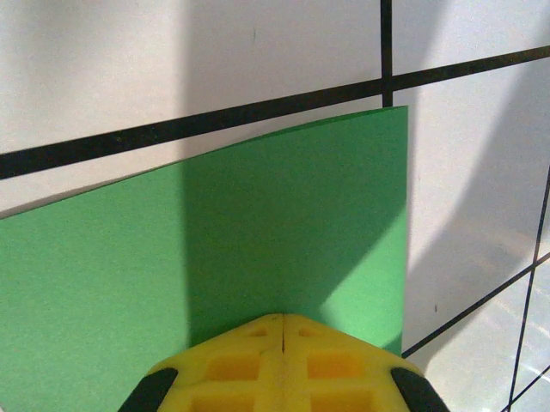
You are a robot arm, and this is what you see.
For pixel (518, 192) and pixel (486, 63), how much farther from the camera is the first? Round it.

Pixel (518, 192) is 0.03 m farther back.

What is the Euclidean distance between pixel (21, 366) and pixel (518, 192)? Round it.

roughly 0.17 m

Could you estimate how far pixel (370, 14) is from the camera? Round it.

Roughly 0.08 m.

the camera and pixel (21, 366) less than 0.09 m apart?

Yes

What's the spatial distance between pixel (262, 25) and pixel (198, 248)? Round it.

About 0.05 m.

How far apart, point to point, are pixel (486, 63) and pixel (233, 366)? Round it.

approx 0.12 m

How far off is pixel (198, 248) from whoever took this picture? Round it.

0.07 m, roughly.

